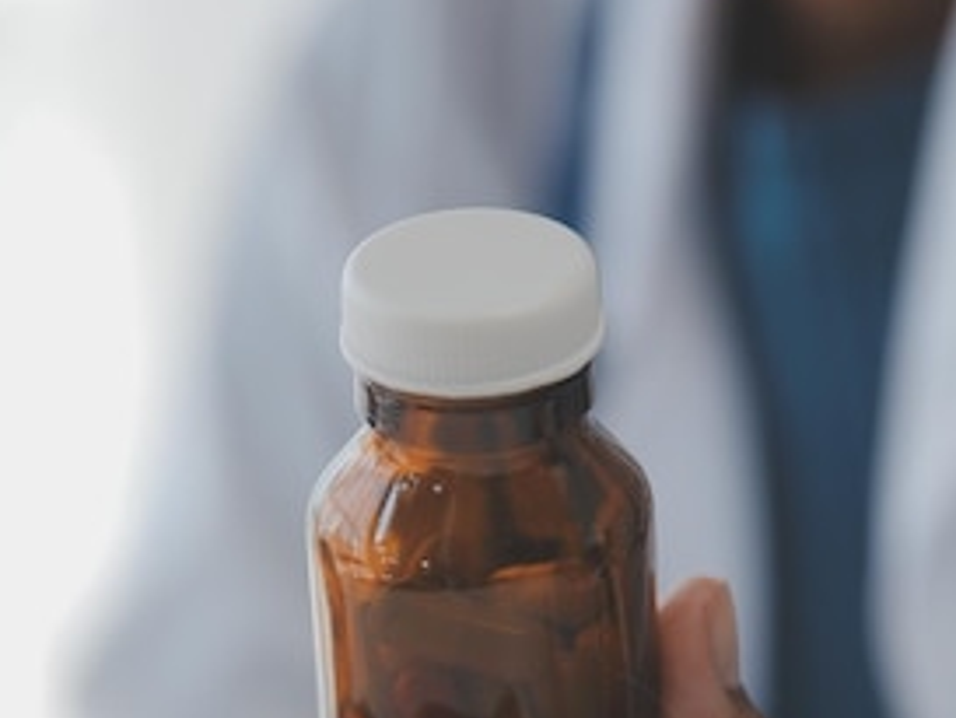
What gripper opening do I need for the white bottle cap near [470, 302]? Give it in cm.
3.7 cm.

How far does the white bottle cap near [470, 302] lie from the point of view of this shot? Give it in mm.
599 mm.

